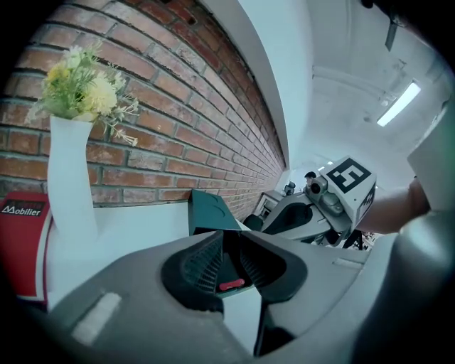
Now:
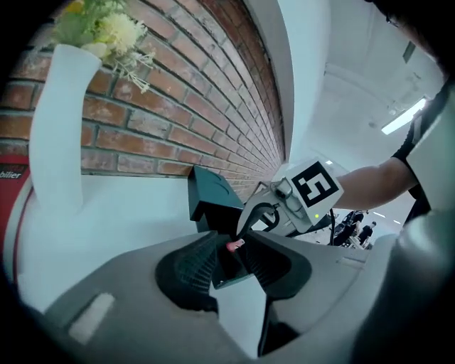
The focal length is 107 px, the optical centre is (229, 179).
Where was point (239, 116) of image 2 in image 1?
[231, 137]
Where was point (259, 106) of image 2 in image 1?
[249, 124]
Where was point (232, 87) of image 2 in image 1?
[220, 113]
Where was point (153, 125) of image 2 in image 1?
[150, 161]
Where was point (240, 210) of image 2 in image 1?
[235, 231]
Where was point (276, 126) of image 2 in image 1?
[271, 138]
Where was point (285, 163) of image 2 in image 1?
[286, 170]
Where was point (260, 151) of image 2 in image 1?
[258, 165]
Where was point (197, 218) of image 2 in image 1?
hidden
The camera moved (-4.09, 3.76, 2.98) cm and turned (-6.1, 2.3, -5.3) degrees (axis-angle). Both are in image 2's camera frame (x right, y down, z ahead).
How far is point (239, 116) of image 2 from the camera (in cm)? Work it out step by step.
In image 1: (231, 137)
Lens distortion: too large to triangulate
Depth ≈ 48.1 cm
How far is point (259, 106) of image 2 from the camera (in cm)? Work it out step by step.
In image 1: (249, 124)
Lens distortion: too large to triangulate
Depth ≈ 54.2 cm
